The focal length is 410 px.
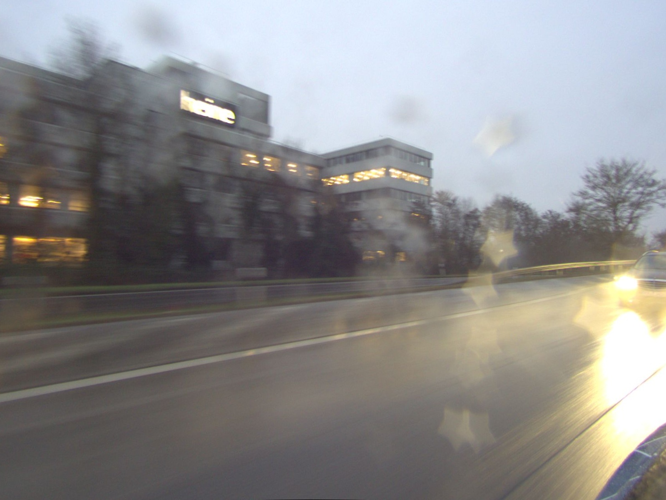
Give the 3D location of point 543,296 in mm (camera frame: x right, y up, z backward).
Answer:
(6409, -1370, -12892)

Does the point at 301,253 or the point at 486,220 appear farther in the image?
the point at 486,220

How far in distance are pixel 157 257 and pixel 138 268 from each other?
1.55m

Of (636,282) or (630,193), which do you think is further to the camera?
(630,193)

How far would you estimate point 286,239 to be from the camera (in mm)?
31477

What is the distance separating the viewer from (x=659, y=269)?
1156 cm

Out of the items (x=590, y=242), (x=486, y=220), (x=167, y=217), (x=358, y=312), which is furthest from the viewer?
(x=486, y=220)

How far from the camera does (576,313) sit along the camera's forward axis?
388 inches

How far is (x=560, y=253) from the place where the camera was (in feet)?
245

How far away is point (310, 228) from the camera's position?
33.5 metres

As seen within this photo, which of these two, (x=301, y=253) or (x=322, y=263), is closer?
(x=322, y=263)

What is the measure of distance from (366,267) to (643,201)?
991 inches

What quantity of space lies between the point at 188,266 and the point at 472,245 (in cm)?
3868

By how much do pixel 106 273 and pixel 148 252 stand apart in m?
4.06

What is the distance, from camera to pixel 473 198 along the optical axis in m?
61.6

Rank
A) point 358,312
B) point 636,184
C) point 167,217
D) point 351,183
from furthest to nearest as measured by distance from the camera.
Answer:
point 351,183 > point 636,184 > point 167,217 > point 358,312

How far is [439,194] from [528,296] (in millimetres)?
44258

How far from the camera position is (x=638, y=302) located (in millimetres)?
11669

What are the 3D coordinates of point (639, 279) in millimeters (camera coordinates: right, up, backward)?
(8477, -790, -11828)

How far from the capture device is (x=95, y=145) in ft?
76.4

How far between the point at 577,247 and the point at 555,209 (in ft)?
47.0

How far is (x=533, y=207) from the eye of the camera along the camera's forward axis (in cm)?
6452

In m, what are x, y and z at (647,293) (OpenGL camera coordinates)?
(8.72, -1.16, -11.89)
